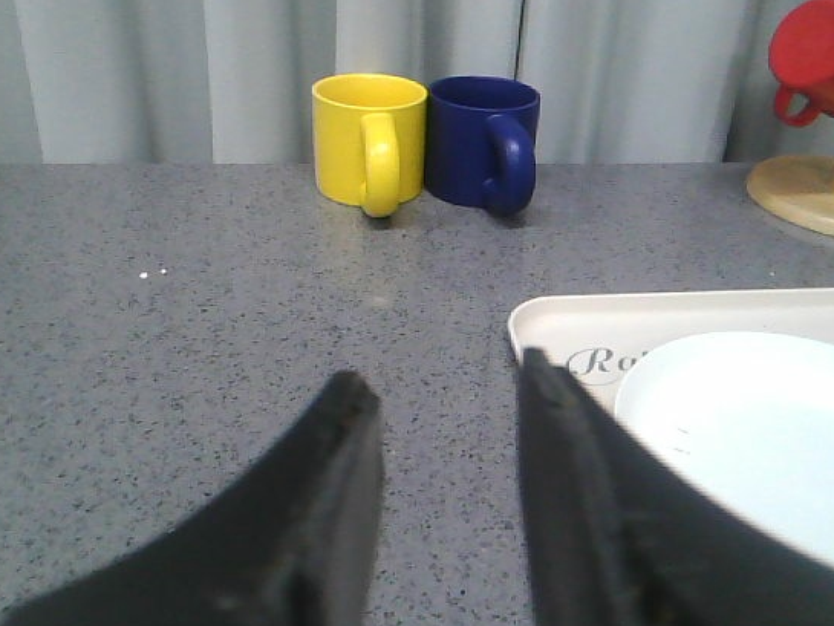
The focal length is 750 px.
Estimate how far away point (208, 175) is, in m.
0.620
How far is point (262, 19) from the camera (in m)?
0.594
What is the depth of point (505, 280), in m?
0.493
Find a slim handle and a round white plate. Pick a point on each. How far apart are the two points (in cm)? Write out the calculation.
Slim handle: pixel (508, 190), depth ≈ 54.7 cm
Round white plate: pixel (807, 435), depth ≈ 36.9 cm
Offset across the image ≈ 18.6 cm
Depth offset = 54.7 - 36.9 = 17.8 cm
Distance = √(offset across the image² + depth offset²) = √(18.6² + 17.8²) = 25.7 cm
